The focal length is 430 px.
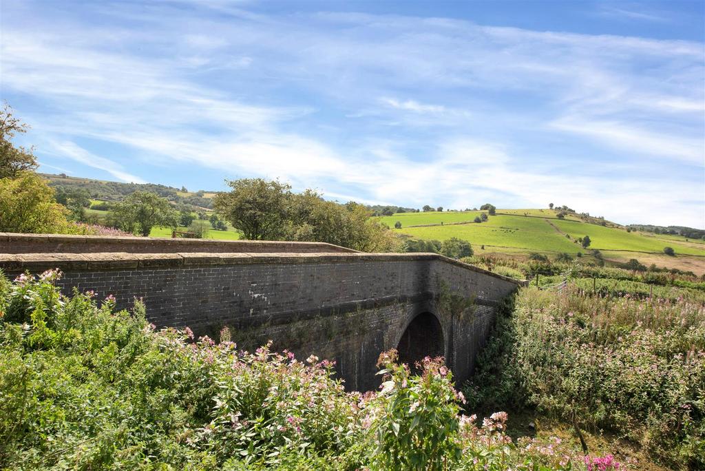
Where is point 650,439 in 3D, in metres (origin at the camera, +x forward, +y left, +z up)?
(9.91, -6.80, -4.66)

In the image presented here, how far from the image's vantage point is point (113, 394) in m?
3.62

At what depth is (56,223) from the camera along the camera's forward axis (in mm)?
14305

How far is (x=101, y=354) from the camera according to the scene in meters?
3.95

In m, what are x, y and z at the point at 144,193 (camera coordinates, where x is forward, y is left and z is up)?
(35.75, 17.16, 3.49)

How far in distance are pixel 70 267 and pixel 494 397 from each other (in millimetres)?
11321

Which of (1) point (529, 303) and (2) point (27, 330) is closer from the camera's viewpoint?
(2) point (27, 330)

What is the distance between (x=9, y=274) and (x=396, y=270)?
7541 mm

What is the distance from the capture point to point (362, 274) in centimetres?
935

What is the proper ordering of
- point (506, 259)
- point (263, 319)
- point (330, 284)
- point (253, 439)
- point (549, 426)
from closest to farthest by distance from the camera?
point (253, 439)
point (263, 319)
point (330, 284)
point (549, 426)
point (506, 259)

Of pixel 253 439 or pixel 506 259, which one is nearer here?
pixel 253 439

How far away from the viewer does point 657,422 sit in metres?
10.0

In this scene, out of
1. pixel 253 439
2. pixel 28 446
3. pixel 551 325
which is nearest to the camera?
pixel 28 446

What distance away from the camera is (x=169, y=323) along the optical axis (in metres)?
5.81

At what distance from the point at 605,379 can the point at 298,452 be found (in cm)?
1107

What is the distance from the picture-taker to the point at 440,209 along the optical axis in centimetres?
7706

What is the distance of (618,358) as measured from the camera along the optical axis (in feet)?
39.3

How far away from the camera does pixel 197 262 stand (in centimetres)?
618

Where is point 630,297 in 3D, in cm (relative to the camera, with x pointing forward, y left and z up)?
(1764, -1129, -250)

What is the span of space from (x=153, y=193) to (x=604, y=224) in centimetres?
6020

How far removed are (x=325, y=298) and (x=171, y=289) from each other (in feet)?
10.5

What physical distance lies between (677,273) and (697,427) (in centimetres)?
2437

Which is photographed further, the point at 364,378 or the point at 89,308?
the point at 364,378
